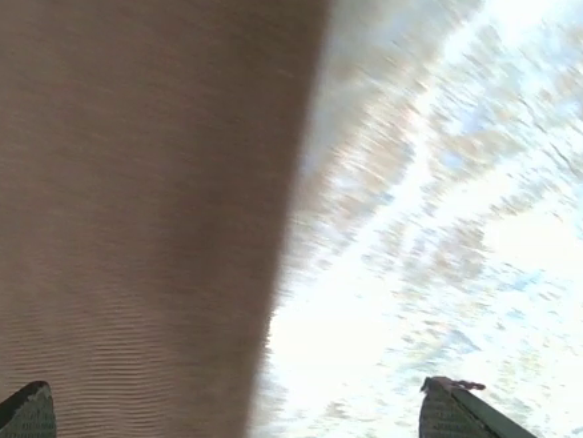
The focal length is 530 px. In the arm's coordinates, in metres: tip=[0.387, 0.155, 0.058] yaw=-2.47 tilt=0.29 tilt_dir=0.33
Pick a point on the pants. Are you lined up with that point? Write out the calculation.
Pants: pixel (35, 163)
Spot straight below the gripper: (287, 282)
Offset right in the picture ≈ -0.073 m
Offset up in the picture ≈ 0.029 m
Picture right, in the arm's axes = (cos(yaw), sin(yaw)) = (cos(-2.47), sin(-2.47)) = (-0.783, -0.622)
Picture up, in the arm's axes = (-sin(yaw), cos(yaw)) = (0.622, -0.783)
Move = offset right · picture right + offset up · picture up = -0.073 · (-0.783, -0.622) + 0.029 · (0.622, -0.783) = (0.075, 0.023) m
Target = tip + move = (0.387, 0.155) + (0.075, 0.023) = (0.462, 0.178) m
Length of the move = √(0.075² + 0.023²) = 0.078 m
Lined up (within 0.02 m)? 0.078 ≥ 0.02, so no
